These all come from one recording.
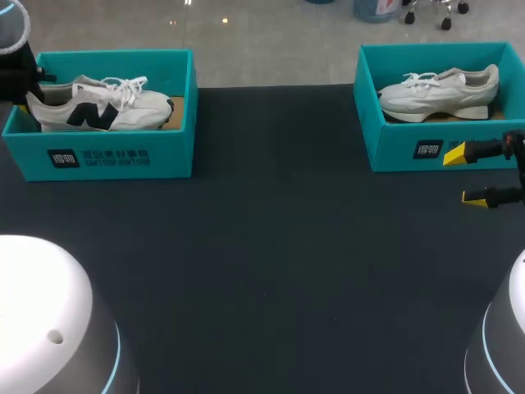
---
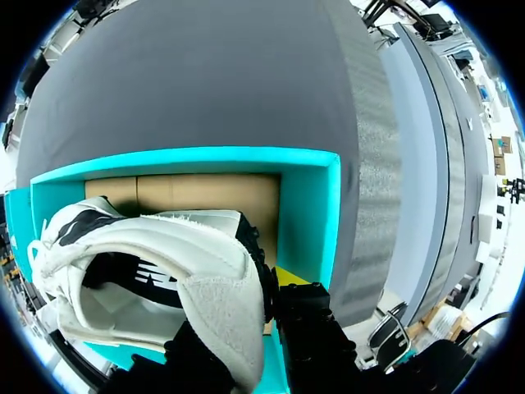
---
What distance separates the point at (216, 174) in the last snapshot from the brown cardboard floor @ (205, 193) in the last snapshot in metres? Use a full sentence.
The distance of the point at (216, 174) in the last snapshot from the brown cardboard floor @ (205, 193) in the last snapshot is about 0.028m.
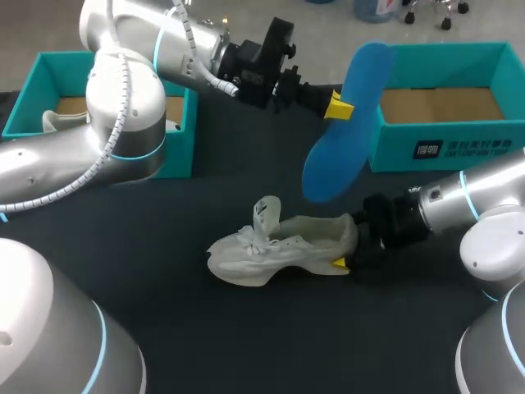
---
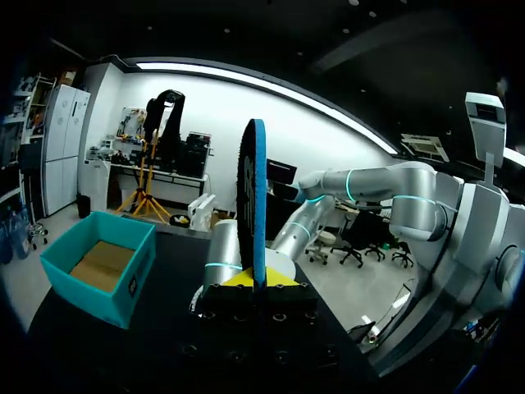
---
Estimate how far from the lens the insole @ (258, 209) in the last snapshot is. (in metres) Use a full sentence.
The insole @ (258, 209) in the last snapshot is at a depth of 0.094m.
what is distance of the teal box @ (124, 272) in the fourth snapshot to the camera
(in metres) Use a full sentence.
The depth of the teal box @ (124, 272) in the fourth snapshot is 0.289m.
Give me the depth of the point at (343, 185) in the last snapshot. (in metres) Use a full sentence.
In camera coordinates, the point at (343, 185) in the last snapshot has a depth of 0.487m.
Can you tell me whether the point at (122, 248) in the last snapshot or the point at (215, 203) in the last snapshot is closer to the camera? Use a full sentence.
Between the point at (122, 248) in the last snapshot and the point at (215, 203) in the last snapshot, the one closer to the camera is the point at (122, 248) in the last snapshot.
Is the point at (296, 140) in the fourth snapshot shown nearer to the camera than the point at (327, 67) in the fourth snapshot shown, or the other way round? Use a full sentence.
In the depth comparison of the point at (327, 67) in the fourth snapshot shown and the point at (296, 140) in the fourth snapshot shown, the closer one is the point at (327, 67) in the fourth snapshot shown.
